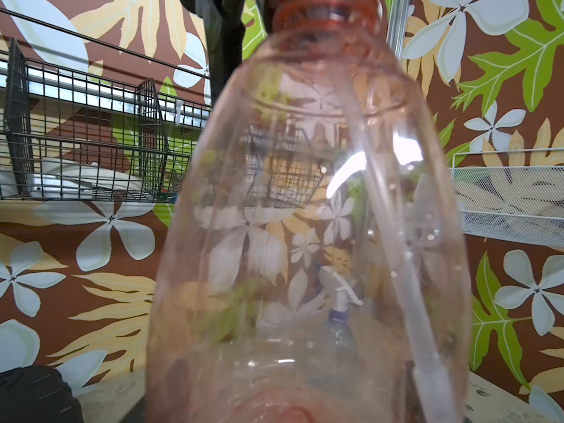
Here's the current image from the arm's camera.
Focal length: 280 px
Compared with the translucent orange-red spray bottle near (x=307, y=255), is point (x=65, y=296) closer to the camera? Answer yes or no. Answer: No
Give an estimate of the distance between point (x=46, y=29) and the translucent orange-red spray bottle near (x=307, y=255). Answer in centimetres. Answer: Close to 45.4cm.
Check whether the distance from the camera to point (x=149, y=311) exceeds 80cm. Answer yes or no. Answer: No
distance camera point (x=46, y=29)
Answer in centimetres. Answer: Roughly 34.5cm from the viewpoint.
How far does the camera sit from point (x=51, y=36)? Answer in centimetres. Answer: 34.8cm.
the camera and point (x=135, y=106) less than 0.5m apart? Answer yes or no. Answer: Yes
